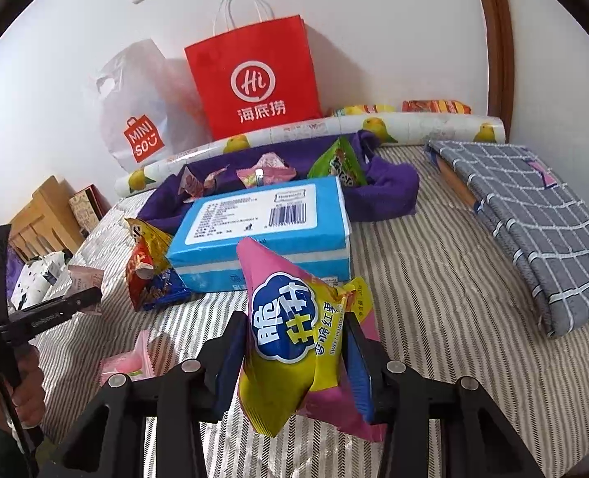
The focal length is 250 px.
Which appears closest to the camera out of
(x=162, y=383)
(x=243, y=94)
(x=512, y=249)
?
(x=162, y=383)

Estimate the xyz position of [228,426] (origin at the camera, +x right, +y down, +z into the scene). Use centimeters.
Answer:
(-4.5, 12.6, 13.3)

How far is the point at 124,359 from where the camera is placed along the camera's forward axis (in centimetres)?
16.3

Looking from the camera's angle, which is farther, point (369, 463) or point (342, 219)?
point (342, 219)

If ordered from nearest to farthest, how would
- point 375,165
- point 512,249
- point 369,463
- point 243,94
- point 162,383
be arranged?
1. point 162,383
2. point 369,463
3. point 512,249
4. point 375,165
5. point 243,94

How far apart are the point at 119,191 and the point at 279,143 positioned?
39.6 centimetres

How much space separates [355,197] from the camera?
255mm

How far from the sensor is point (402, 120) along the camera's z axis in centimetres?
39.0

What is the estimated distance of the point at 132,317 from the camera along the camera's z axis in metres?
0.222

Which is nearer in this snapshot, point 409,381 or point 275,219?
point 409,381

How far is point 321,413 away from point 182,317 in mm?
167

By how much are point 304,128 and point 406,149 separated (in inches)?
7.38

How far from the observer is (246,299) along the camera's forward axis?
0.217m

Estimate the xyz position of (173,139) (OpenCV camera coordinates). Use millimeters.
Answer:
(-251, -211, 461)

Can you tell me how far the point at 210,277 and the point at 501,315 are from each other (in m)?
0.254

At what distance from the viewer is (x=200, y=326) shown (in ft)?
0.668

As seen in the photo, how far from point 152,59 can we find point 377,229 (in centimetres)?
53.0

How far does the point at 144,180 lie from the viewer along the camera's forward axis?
47.5 cm

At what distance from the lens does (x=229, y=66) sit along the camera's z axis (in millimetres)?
384

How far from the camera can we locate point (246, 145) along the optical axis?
1.423 ft

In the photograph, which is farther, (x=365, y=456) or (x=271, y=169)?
(x=271, y=169)

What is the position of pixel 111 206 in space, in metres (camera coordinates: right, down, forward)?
(-0.675, -0.131, 0.755)

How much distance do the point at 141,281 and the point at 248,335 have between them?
0.592 ft
